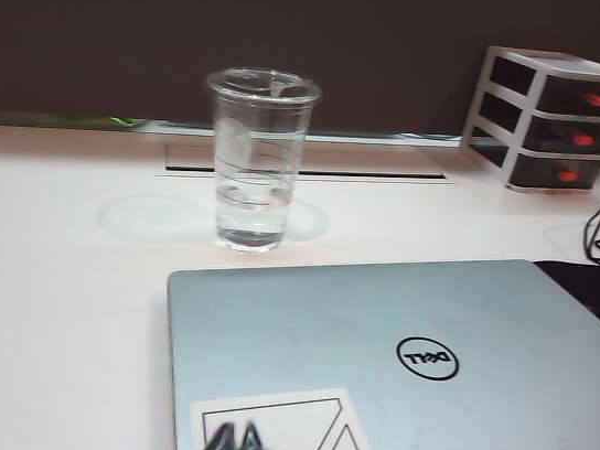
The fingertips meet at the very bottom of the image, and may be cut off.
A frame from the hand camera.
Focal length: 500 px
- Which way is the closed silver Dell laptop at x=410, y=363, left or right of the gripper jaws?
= right
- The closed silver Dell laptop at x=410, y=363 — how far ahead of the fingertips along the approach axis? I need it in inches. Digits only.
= 7.0
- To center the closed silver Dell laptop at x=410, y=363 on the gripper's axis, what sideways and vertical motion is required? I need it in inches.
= 3.4 right, then 5.6 down
